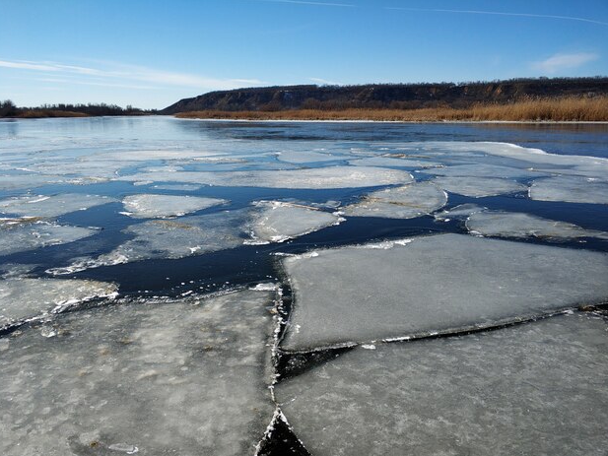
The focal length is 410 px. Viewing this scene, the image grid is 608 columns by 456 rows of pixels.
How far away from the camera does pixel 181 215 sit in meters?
4.06

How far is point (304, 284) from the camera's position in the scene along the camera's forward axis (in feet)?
8.10

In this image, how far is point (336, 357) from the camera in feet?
5.74

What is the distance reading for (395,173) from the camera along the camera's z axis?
642cm

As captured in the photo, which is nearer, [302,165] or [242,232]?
[242,232]

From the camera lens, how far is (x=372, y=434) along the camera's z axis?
1.31 meters

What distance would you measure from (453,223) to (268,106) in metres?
74.3

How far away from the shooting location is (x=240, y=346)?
1.83 m

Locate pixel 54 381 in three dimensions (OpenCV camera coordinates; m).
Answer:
(-0.96, 0.59, 1.59)

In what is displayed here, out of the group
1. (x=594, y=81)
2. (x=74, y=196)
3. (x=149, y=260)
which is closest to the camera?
(x=149, y=260)

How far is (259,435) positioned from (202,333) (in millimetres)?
710

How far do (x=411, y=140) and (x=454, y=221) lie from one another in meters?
9.38

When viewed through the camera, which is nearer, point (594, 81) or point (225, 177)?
point (225, 177)

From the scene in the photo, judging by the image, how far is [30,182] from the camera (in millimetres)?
6003

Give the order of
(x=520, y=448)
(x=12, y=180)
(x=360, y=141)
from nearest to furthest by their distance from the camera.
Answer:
(x=520, y=448) → (x=12, y=180) → (x=360, y=141)

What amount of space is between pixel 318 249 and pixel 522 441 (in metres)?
1.97

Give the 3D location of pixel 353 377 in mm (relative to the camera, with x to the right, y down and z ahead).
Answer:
(191, 580, 1606)

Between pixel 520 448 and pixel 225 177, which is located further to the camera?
pixel 225 177

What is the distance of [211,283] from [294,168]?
4.82m

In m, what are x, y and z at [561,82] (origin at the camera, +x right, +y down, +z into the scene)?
(42.77, -24.27, 69.09)

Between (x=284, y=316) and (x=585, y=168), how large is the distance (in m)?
6.62

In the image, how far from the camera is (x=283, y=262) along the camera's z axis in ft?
9.27

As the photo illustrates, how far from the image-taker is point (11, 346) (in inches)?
72.7
